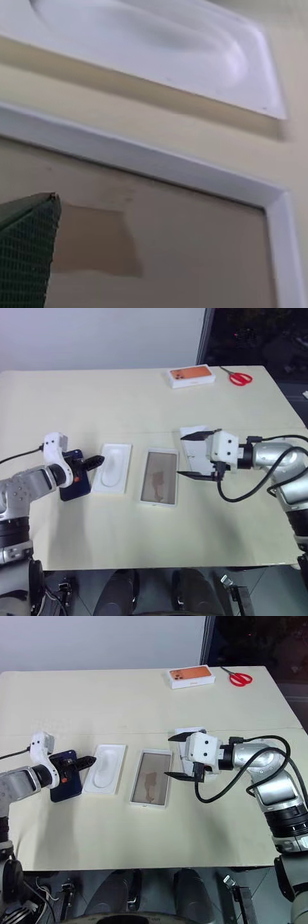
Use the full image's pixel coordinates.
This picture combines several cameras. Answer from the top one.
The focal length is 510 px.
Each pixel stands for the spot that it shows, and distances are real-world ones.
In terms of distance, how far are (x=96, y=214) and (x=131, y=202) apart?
19 mm

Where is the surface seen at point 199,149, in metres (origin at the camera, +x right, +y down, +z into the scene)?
(0.024, -0.002, 0.266)

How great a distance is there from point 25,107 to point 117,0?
10.8 cm

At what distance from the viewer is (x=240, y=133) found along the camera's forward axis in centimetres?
28.6

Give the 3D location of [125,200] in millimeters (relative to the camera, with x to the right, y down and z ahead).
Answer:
(-13, 21, 227)

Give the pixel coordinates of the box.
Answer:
[68, 240]

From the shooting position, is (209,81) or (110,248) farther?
(209,81)

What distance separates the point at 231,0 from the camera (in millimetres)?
365

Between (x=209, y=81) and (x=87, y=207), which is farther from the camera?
(x=209, y=81)

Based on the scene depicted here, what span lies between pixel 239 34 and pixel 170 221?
6.55 inches

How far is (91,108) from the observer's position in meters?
0.25

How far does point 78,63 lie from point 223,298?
5.45 inches

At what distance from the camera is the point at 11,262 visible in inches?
3.09

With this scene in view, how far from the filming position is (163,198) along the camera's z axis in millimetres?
236

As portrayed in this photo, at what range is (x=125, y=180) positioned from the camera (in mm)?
233

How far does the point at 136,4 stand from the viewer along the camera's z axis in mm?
314

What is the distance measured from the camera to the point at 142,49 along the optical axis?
11.55 inches

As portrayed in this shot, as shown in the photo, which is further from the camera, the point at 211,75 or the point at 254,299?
the point at 211,75
